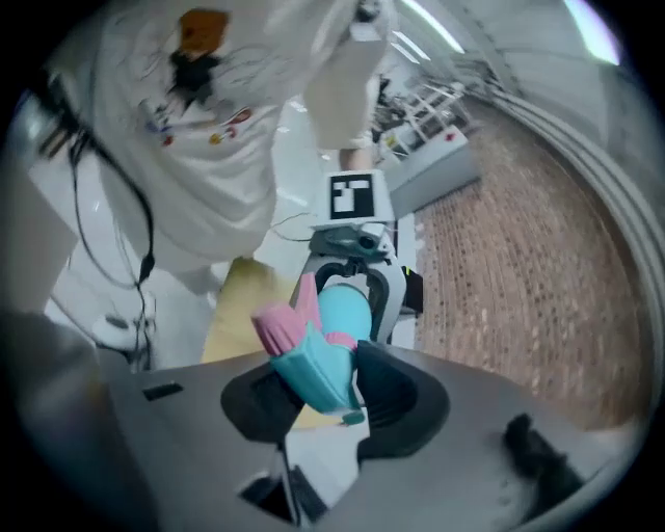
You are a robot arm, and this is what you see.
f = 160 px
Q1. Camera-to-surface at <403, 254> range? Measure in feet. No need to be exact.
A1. 7 feet

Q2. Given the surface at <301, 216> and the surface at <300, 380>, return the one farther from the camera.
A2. the surface at <301, 216>

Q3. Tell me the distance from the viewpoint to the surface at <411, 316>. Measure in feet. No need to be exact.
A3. 6 feet

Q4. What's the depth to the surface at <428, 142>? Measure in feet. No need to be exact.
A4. 6 feet

